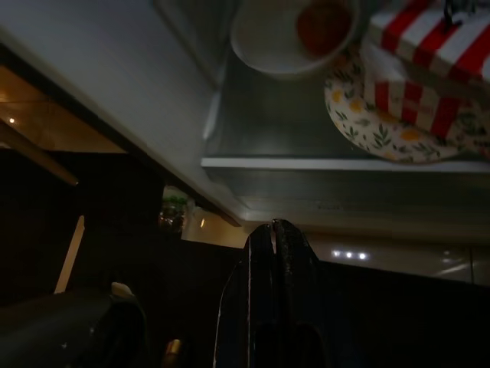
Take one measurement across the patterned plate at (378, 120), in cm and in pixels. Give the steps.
Physical size: about 14.5 cm
Opposite edges: (330, 73), (421, 162)
Size in the image = sqrt((421 - 330)^2 + (162 - 73)^2) = 127 px
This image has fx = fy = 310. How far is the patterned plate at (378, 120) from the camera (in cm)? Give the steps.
Depth = focal length * physical size / size in the image = 310 * 14.5 / 127 = 35.4 cm
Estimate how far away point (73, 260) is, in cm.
80.1
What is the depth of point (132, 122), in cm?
30.6
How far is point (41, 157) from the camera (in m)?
0.826
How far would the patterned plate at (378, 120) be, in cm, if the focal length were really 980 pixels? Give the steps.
Depth = focal length * physical size / size in the image = 980 * 14.5 / 127 = 111.9 cm
